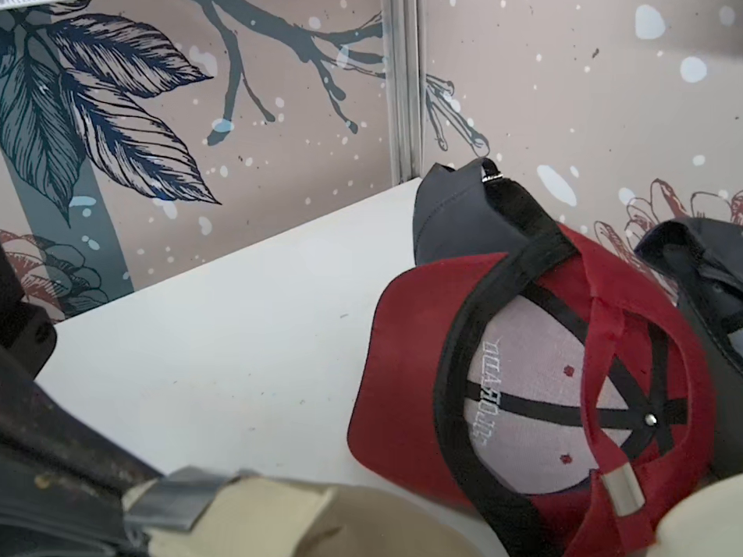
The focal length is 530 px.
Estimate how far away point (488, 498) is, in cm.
32.6
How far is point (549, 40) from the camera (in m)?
0.62
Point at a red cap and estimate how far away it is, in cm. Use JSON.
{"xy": [535, 405], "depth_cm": 42.7}
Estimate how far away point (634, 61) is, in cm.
54.9
